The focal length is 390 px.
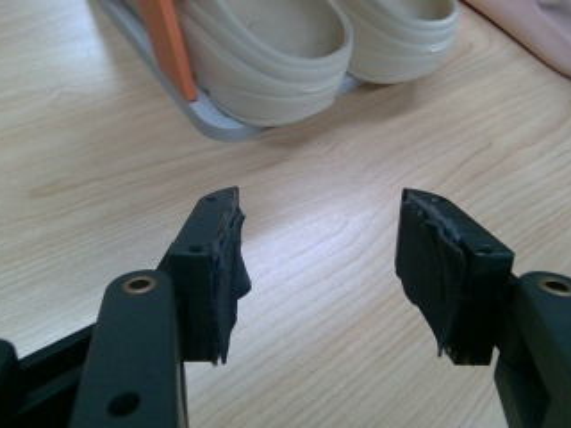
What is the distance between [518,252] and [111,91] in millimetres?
286

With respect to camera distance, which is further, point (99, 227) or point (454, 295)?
point (99, 227)

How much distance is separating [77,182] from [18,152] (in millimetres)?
37

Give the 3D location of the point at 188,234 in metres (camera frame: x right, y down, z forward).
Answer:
(-0.020, 0.004, 0.081)

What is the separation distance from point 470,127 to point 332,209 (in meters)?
0.156

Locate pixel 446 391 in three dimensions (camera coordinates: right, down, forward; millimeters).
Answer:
(84, 92, 201)

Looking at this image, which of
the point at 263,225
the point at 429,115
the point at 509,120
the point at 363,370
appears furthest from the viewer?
the point at 509,120

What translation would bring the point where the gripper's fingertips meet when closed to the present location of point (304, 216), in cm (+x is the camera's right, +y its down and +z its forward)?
(0.2, 0.0, 12.1)

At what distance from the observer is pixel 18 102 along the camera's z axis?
0.224m

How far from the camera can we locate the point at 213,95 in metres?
0.238

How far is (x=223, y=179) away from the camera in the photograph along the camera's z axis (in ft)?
0.760

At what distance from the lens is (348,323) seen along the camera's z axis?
0.676 ft

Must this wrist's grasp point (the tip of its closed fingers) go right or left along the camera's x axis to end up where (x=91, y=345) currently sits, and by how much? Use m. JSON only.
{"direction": "left", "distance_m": 0.038}

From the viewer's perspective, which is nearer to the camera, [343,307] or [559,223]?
[343,307]

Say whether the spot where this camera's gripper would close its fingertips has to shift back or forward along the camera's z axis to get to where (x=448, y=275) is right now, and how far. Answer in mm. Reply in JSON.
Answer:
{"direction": "back", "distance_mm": 32}

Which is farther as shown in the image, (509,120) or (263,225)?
(509,120)

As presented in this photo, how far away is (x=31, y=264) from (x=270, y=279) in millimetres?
116

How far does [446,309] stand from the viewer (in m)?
0.081

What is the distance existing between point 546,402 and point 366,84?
0.279 metres

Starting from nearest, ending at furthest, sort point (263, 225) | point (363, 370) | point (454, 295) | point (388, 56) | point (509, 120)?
point (454, 295), point (363, 370), point (263, 225), point (388, 56), point (509, 120)

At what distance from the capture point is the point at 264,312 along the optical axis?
19.8 cm

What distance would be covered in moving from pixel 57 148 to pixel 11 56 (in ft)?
0.261

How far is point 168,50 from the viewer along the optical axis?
0.227 m

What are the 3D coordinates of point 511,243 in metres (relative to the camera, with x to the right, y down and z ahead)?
(0.153, 0.020, 0.262)

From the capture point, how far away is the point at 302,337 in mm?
196

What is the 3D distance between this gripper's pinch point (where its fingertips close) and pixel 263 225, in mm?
113

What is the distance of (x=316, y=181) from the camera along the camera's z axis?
0.814 ft
